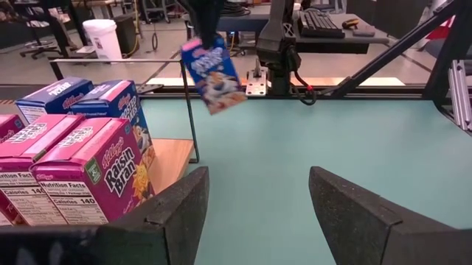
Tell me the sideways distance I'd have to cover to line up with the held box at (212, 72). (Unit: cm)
5.2 cm to the left.
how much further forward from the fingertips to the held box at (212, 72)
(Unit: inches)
Approx. 11.6 in.
